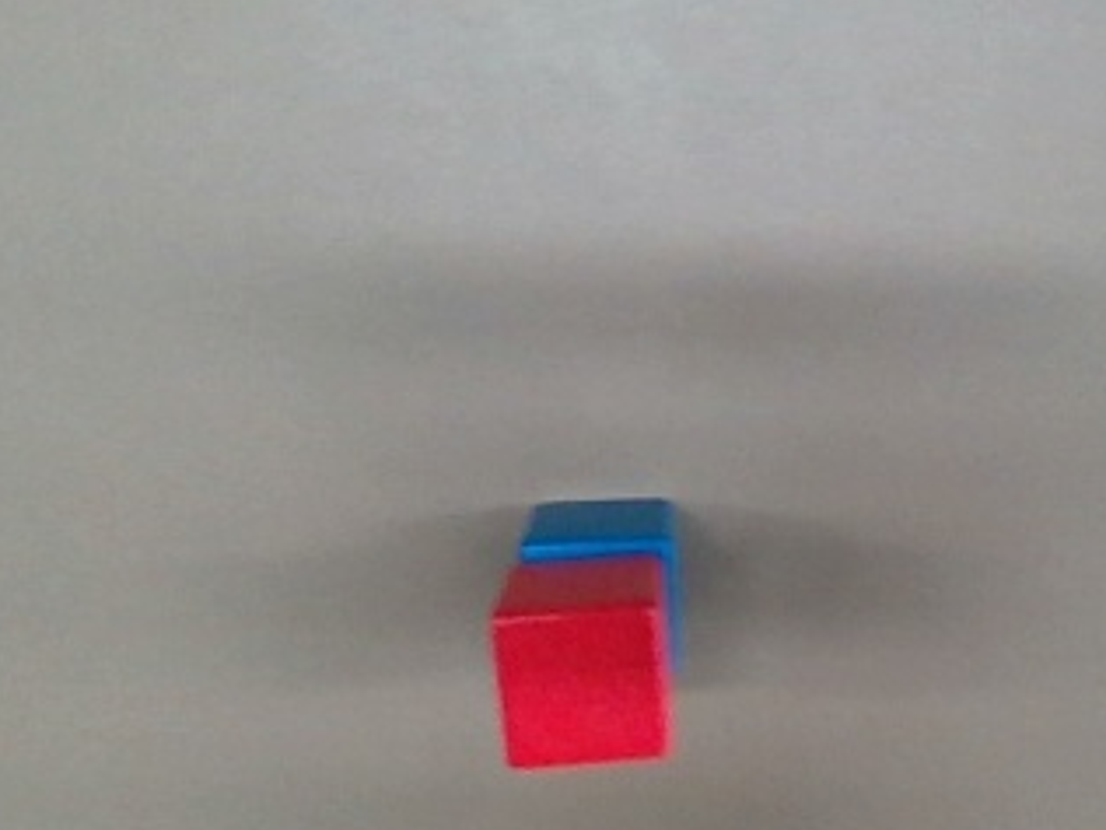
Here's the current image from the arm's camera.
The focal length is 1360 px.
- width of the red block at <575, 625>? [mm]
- 48 millimeters
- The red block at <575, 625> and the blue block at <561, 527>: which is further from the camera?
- the blue block
